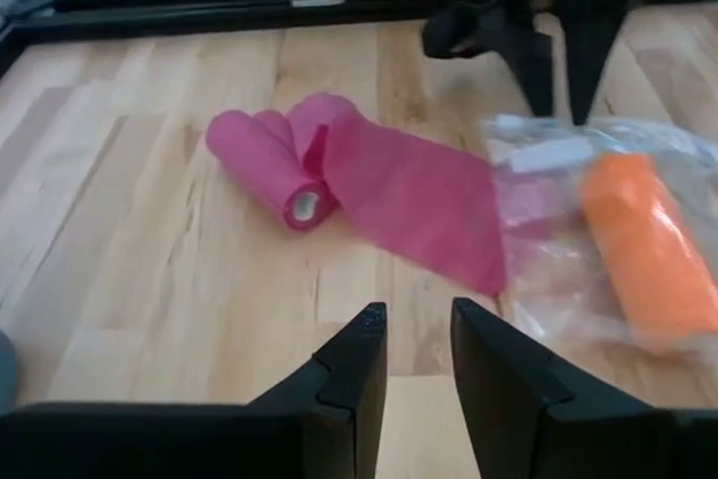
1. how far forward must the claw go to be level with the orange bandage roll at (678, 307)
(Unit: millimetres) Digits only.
83
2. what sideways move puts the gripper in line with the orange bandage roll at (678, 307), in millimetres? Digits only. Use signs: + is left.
-127
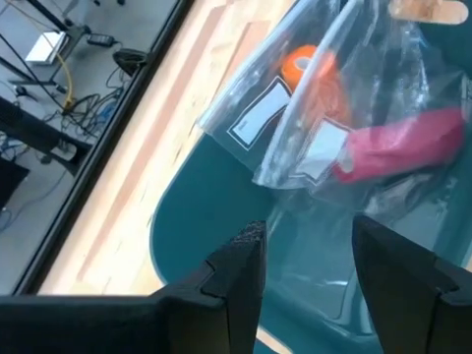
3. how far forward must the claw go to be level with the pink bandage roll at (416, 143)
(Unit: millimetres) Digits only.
138
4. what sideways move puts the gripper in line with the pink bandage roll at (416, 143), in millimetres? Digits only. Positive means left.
-92
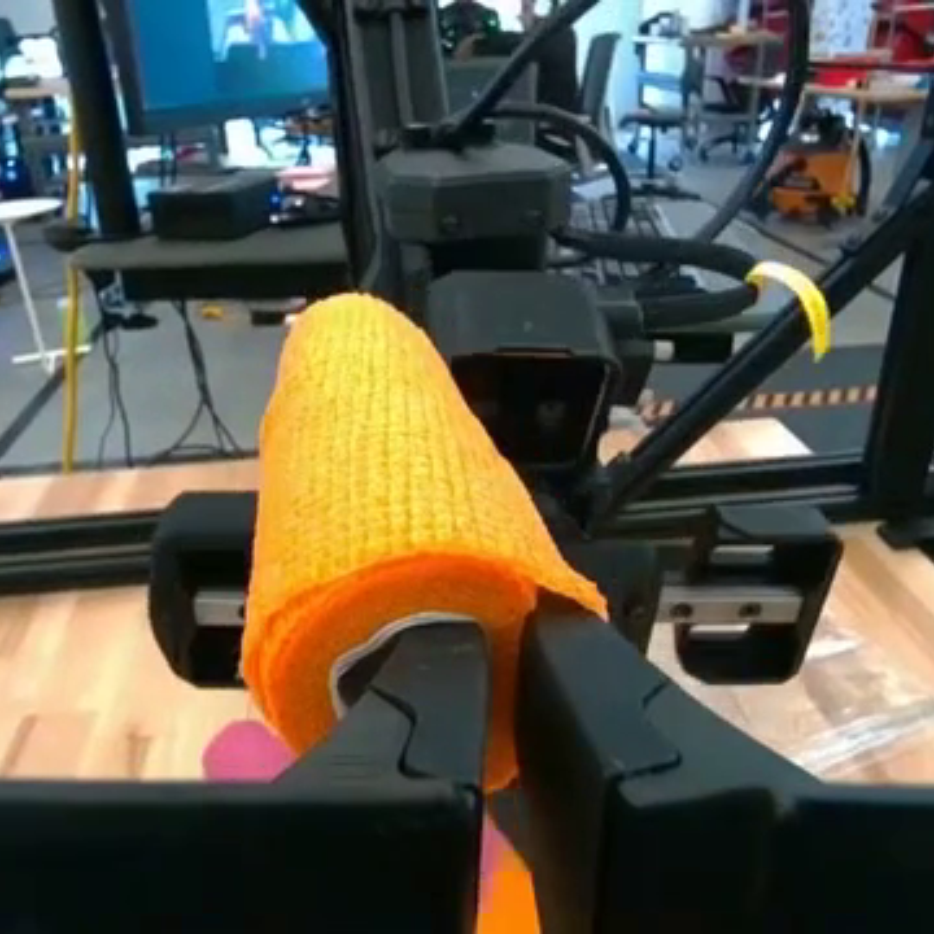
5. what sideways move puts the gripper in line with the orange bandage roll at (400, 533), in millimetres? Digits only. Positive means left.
12
